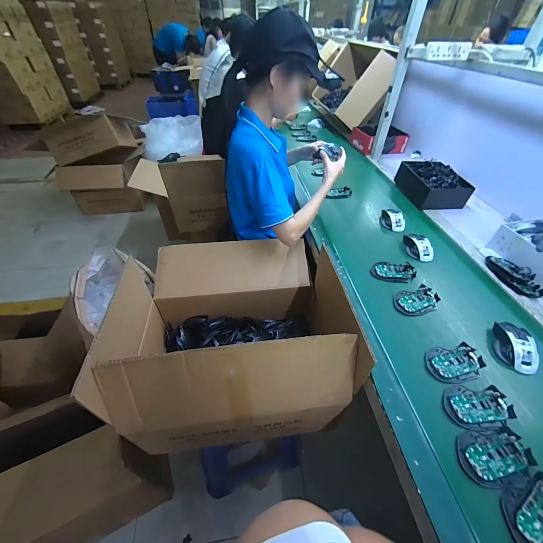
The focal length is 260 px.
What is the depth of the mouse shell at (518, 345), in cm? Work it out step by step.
Edges: (516, 326), (516, 372)
Real span: about 9.7 cm
Span in pixels = 372 - 326 = 46 px
Depth = focal length * real span / span in pixels = 260 * 9.7 / 46 = 54.8 cm
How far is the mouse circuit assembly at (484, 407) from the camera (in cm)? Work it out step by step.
Edges: (443, 407), (513, 406)
Real span: about 12.7 cm
Span in pixels = sqrt((513 - 443)^2 + (407 - 406)^2) = 70 px
Depth = focal length * real span / span in pixels = 260 * 12.7 / 70 = 47.2 cm
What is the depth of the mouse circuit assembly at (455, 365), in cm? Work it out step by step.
Edges: (426, 369), (482, 358)
Real span: about 11.7 cm
Span in pixels = sqrt((482 - 426)^2 + (369 - 358)^2) = 57 px
Depth = focal length * real span / span in pixels = 260 * 11.7 / 57 = 53.4 cm
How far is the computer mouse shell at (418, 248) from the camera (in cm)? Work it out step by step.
Edges: (405, 248), (433, 248)
Real span: about 8.5 cm
Span in pixels = 433 - 405 = 28 px
Depth = focal length * real span / span in pixels = 260 * 8.5 / 28 = 78.9 cm
